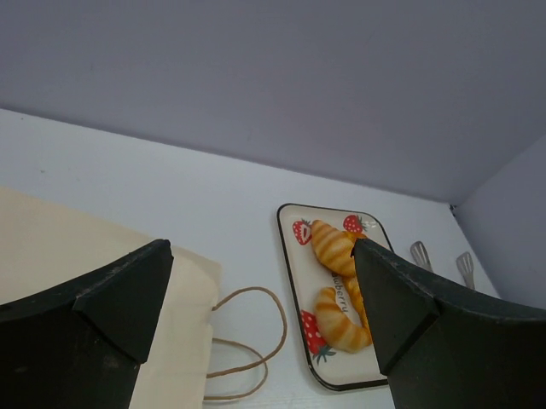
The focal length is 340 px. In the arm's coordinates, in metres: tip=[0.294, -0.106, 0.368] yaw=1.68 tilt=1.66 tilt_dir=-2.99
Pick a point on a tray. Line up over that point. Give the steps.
Tray: at (339, 371)
Where the gripper would land: below the picture
Gap right in the picture: about 0.257 m
Gap up in the picture: about 0.087 m
Picture right, in the arm's axes = (cos(yaw), sin(yaw)) = (cos(1.68), sin(1.68)) = (-0.109, 0.994)
Picture up, in the arm's axes = (-sin(yaw), cos(yaw)) = (-0.994, -0.109)
Move = gap right * picture right + gap up * picture up = 0.257 * (-0.109, 0.994) + 0.087 * (-0.994, -0.109) = (-0.114, 0.246) m
Target = tip + move = (0.294, -0.106) + (-0.114, 0.246) = (0.180, 0.140) m
Distance to move = sqrt((-0.114)^2 + 0.246^2) = 0.271 m
Lined up before moving (within 0.02 m)? 0.271 >= 0.02, so no
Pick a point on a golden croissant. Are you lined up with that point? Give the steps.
Golden croissant: at (339, 332)
Where the gripper would land: below the picture
Gap right in the picture: about 0.243 m
Gap up in the picture: about 0.130 m
Picture right, in the arm's axes = (cos(yaw), sin(yaw)) = (cos(1.68), sin(1.68)) = (-0.109, 0.994)
Picture up, in the arm's axes = (-sin(yaw), cos(yaw)) = (-0.994, -0.109)
Move = gap right * picture right + gap up * picture up = 0.243 * (-0.109, 0.994) + 0.130 * (-0.994, -0.109) = (-0.156, 0.227) m
Target = tip + move = (0.294, -0.106) + (-0.156, 0.227) = (0.138, 0.121) m
Distance to move = sqrt((-0.156)^2 + 0.227^2) = 0.275 m
Lined up (within 0.02 m)? 0.275 >= 0.02, so no
